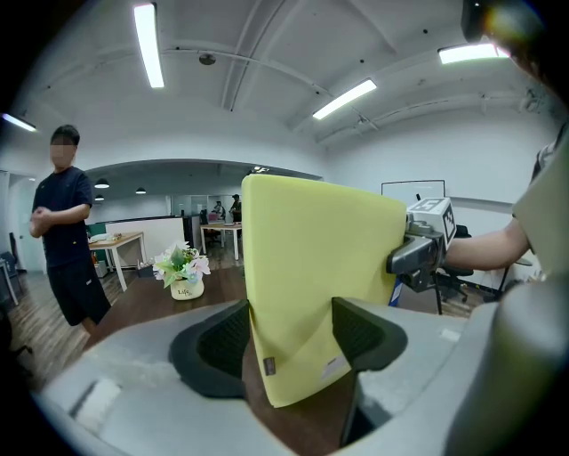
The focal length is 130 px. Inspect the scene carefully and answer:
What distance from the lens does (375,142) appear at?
7.718 feet

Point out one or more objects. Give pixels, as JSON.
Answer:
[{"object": "folder", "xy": [311, 266]}]

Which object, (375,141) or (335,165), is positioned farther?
(335,165)

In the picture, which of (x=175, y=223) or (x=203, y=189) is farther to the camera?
(x=203, y=189)

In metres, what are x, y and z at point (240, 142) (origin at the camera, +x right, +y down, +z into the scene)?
(-1.037, -1.911, 2.473)

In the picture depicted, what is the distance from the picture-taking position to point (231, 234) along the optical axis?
446.2cm

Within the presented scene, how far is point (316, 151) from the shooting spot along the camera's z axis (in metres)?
3.41

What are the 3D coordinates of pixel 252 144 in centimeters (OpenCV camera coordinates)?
(-79.4, -193.1, 260.5)

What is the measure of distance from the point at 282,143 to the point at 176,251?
337.4cm

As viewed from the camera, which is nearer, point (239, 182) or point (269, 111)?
point (269, 111)

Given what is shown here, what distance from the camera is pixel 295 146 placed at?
308.8 cm

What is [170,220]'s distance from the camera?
201.7cm

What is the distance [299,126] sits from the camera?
2.67 metres

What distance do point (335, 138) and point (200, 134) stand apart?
320.3cm

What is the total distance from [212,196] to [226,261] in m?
3.48

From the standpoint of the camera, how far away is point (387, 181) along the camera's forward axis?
2312 millimetres

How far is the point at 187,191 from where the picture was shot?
4.37 meters

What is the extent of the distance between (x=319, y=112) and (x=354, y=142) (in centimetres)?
148.1
